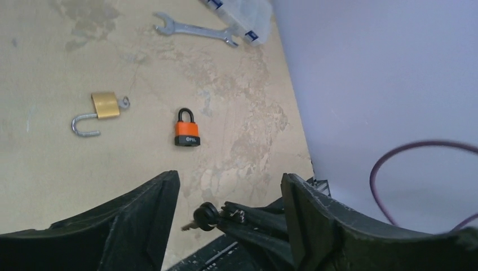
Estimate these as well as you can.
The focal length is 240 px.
- Along the gripper's axis, how far is the brass padlock at pixel x=105, y=105 ahead of the jaws? Reply in plain English.
- 19.2 centimeters.
- Estimate how far the orange-and-black padlock at pixel x=186, y=134 sits to the left or right of the gripper tips. Reply in plain English.
- Just about 9.2 centimeters left.
- In which lateral direction, left or right, does the brass padlock at pixel x=105, y=105 sit relative to the gripper? Reply in plain English.
- The answer is left.
- What is the forward (approach-axis) distance from the jaw tips to the orange-and-black padlock at pixel x=186, y=134? Reply in plain English.
- Approx. 21.6 centimeters.
